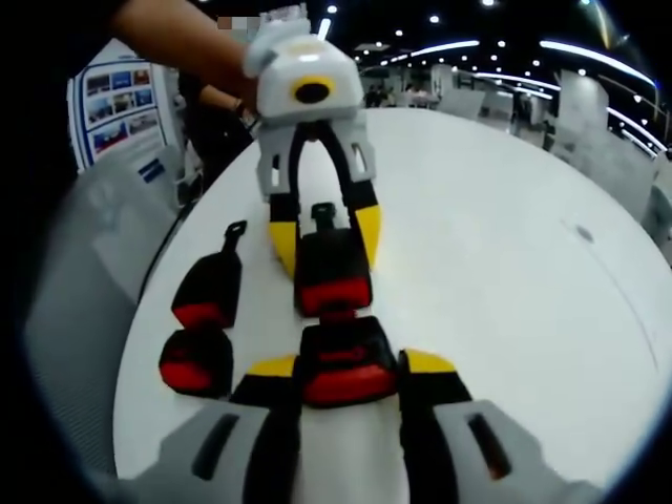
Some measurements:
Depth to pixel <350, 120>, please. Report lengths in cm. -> 15.2 cm
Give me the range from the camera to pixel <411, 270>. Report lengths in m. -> 0.177 m
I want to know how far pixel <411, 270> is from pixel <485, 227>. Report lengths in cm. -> 11.9 cm
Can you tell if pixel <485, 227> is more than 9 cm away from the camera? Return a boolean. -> true
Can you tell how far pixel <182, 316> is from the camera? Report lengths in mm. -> 127 mm
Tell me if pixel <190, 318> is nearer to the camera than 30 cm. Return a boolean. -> true
